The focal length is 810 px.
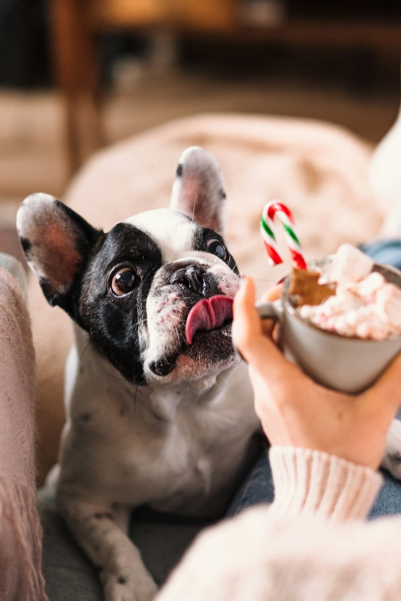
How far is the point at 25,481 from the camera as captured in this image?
2.42ft

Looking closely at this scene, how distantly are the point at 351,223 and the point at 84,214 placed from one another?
1.97 feet

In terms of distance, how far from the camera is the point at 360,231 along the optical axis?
1.61m

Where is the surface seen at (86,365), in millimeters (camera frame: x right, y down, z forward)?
(-139, 79, 980)

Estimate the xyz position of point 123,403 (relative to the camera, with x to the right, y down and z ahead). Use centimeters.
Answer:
(-9, 12, 96)

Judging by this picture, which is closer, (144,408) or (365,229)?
(144,408)

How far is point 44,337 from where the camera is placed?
1.03 m

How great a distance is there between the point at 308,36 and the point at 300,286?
332 cm

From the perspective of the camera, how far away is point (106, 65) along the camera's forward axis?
13.4 ft

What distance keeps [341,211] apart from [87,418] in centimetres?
87

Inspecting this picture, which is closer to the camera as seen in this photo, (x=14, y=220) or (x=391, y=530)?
(x=391, y=530)

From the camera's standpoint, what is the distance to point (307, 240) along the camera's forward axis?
147 centimetres

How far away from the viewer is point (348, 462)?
2.20ft

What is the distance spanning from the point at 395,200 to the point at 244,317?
3.28 ft

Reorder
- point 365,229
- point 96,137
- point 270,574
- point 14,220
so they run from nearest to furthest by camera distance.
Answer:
point 270,574, point 365,229, point 14,220, point 96,137

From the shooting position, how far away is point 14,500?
679 millimetres

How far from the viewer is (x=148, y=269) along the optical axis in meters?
0.93

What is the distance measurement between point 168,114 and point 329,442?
3.18 meters

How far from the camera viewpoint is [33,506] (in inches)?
29.7

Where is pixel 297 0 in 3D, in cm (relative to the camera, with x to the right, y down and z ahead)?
(49, -149, 405)

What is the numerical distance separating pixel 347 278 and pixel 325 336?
0.26 feet

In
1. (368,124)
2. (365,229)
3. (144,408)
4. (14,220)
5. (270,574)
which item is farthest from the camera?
(368,124)

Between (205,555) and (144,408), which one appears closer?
(205,555)
